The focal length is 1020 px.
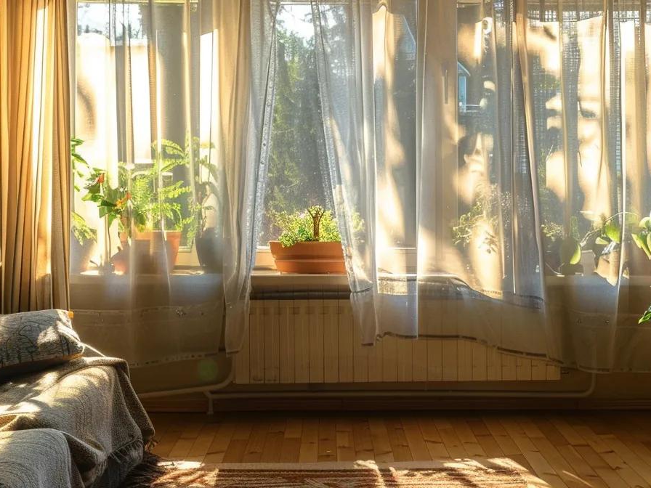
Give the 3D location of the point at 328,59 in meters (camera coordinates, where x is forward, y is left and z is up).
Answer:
(3.92, -0.01, 0.71)

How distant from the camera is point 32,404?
106 inches

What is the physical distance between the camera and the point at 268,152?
3938mm

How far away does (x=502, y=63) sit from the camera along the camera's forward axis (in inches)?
156

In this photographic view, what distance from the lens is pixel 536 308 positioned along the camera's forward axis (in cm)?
398

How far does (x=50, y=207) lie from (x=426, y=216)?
4.69 ft

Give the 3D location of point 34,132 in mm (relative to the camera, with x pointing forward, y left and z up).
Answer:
(3828, 1095, 420)

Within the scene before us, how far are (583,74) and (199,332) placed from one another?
1.79 metres

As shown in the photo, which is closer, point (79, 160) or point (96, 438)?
point (96, 438)

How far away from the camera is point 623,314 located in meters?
4.03

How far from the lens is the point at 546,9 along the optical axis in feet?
13.0

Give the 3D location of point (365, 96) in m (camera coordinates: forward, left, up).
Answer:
(3.93, -0.15, 0.57)

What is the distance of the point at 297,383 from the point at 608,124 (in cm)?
159

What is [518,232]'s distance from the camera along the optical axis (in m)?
3.96

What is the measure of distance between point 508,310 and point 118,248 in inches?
60.3

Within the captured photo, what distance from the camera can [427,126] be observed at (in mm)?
3949

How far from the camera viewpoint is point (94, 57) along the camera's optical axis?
3.90 meters

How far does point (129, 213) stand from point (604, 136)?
1846 mm

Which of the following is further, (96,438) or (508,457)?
(508,457)

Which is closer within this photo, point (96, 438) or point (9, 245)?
point (96, 438)

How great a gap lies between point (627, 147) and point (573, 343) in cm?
79
